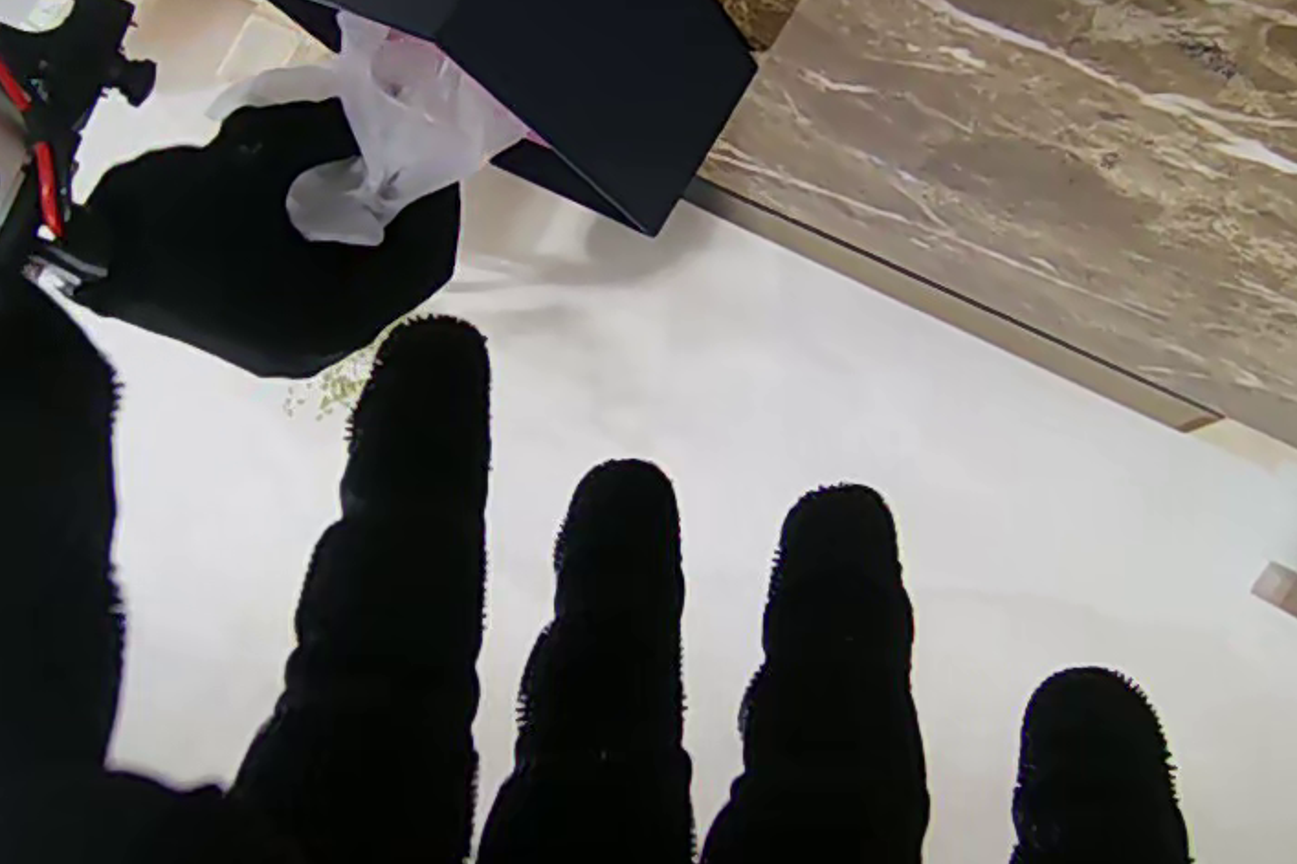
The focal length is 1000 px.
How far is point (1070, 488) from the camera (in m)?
0.547
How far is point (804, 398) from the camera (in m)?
0.619
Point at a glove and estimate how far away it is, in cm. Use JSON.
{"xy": [276, 298], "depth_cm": 35.5}
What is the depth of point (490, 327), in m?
0.725
